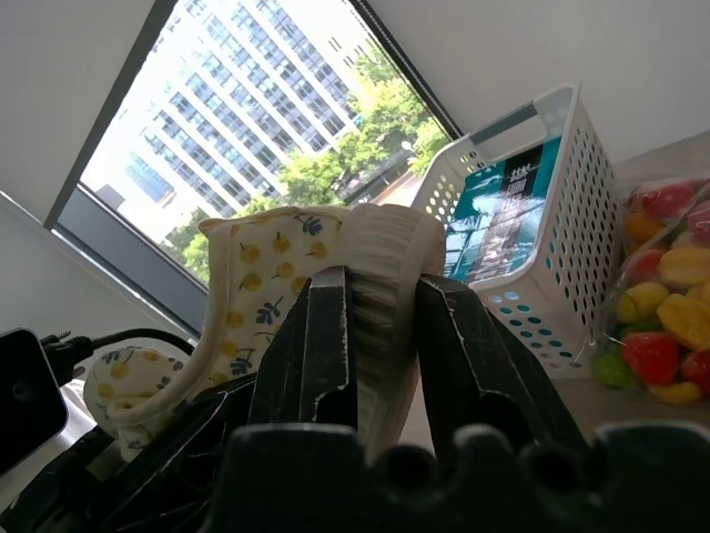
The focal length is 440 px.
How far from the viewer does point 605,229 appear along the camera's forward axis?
394mm

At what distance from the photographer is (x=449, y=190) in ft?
1.746

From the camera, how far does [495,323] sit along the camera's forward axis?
0.075 meters

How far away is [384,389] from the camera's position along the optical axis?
101 millimetres

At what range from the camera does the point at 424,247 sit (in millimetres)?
102

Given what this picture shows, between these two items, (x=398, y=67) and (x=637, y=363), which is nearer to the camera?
(x=637, y=363)

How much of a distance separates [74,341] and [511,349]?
0.179m

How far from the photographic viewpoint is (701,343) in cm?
27.1

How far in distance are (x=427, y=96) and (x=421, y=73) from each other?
0.136ft

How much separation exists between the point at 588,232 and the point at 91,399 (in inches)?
14.54

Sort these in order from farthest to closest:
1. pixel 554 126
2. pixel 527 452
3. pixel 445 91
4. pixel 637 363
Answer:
1. pixel 445 91
2. pixel 554 126
3. pixel 637 363
4. pixel 527 452

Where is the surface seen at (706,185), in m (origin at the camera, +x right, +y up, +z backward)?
(0.287, 0.065, -0.348)

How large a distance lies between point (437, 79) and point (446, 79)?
0.018 metres

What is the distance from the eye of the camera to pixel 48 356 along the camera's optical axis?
0.552 ft

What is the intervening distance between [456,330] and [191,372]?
0.298ft

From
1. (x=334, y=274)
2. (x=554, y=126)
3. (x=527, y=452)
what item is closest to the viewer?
(x=527, y=452)

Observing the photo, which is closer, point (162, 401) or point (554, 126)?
point (162, 401)

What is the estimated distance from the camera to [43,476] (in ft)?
0.409

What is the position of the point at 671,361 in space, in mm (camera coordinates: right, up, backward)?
(212, -62, -284)

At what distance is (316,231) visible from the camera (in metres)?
0.124

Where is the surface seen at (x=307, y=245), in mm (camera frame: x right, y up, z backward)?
(-12, 6, -125)

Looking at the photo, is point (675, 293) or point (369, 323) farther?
point (675, 293)
